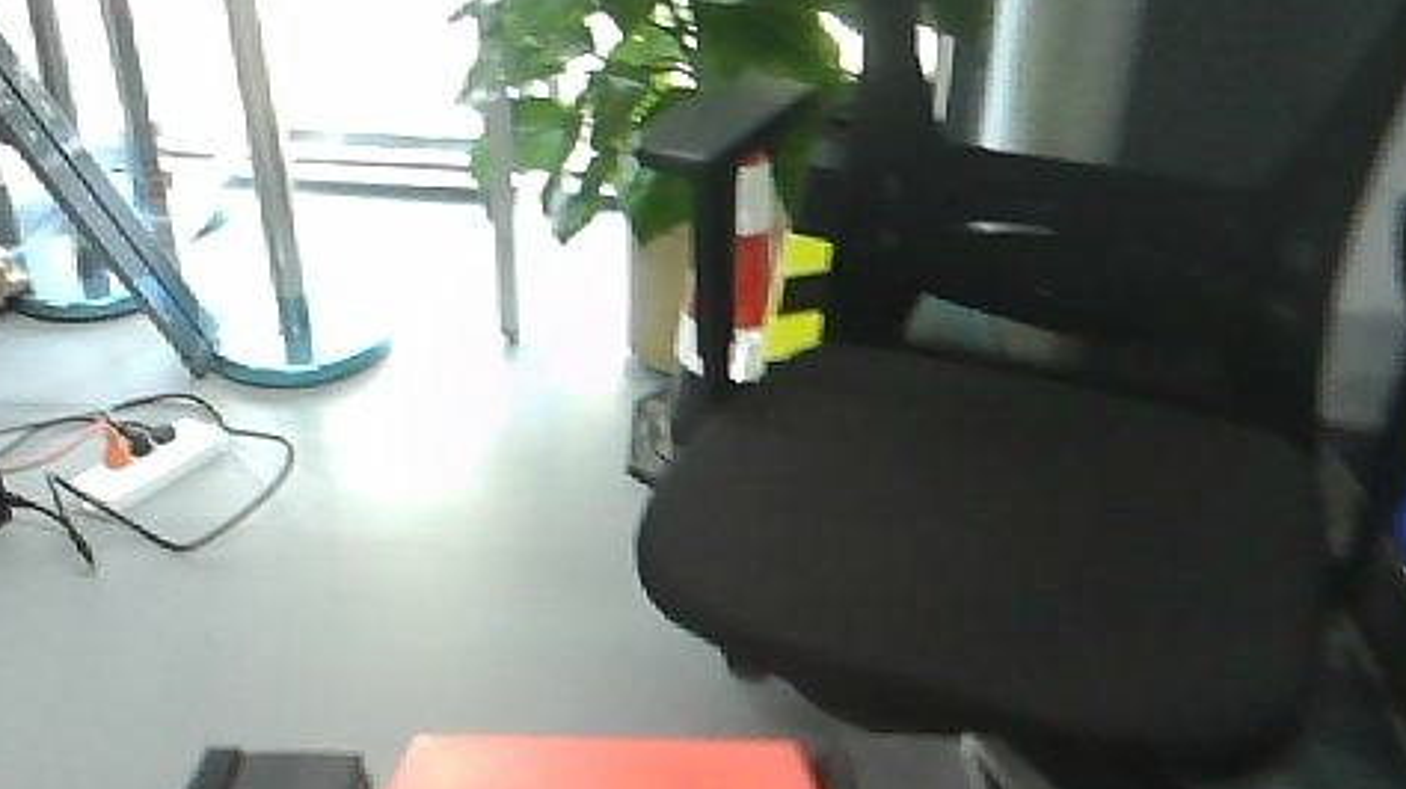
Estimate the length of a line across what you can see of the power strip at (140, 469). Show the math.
Real span ≈ 20.5 cm
Edge pixels: (91, 497), (218, 427)
Span in pixels = √((218 − 91)² + (497 − 427)²) = 145 px
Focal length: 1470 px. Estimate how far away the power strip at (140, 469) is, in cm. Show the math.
Depth = focal length × real span / span in pixels = 1470 × 20.5 / 145 = 207.8 cm
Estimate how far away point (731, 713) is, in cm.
157.1
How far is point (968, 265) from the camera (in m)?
1.318
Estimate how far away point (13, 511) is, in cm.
195.7
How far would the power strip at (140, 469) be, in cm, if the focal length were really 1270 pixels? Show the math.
Depth = focal length × real span / span in pixels = 1270 × 20.5 / 145 = 179.6 cm
